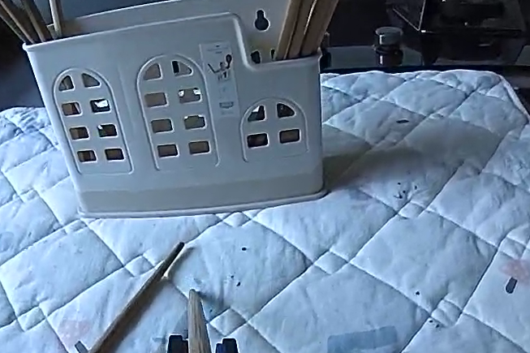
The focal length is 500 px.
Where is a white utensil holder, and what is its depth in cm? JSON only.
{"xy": [171, 105], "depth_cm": 32.0}
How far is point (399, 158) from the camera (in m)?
0.379
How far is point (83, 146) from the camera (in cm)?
35.2
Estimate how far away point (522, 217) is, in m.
0.297
